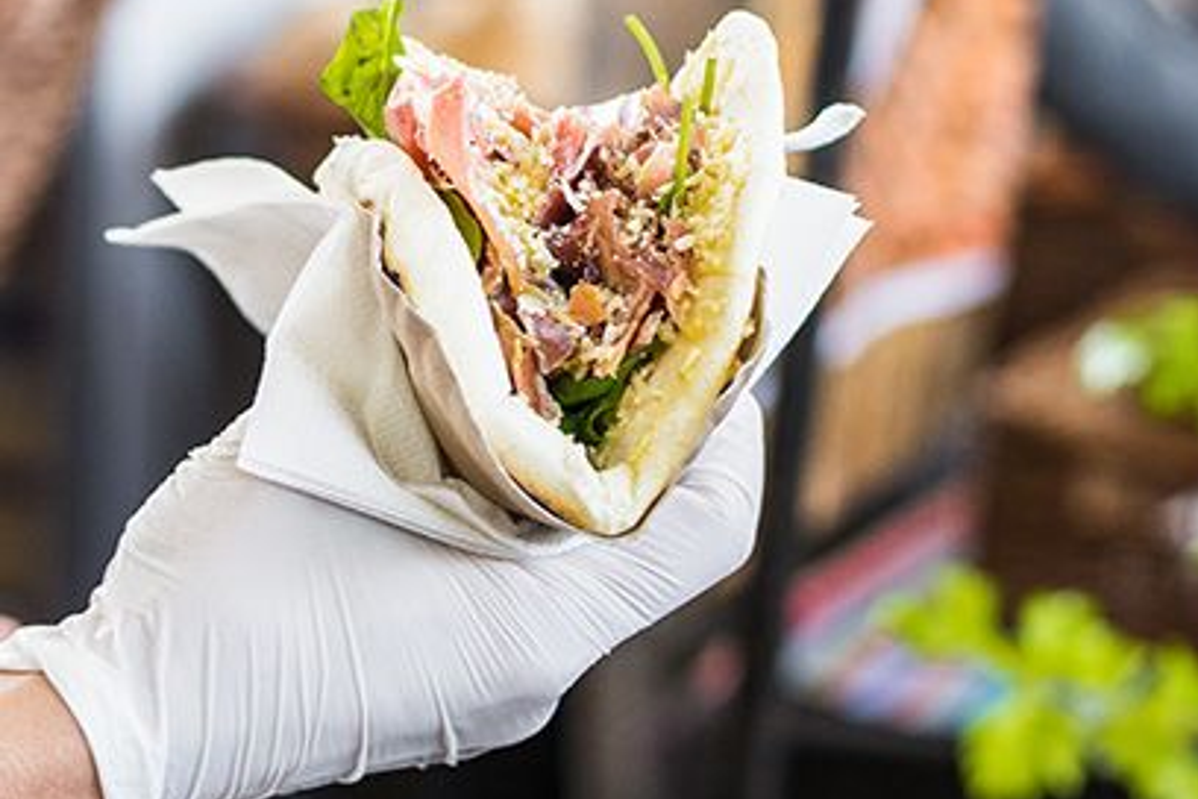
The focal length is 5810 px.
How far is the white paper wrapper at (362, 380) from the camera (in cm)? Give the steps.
Edge pixels: (107, 237), (830, 285)
Actual span ≈ 11.9 cm
Apparent span = √((830 - 107)² + (285 - 237)²) = 725 px
Depth = focal length · actual span / apparent span = 5810 · 11.9 / 725 = 95.4 cm
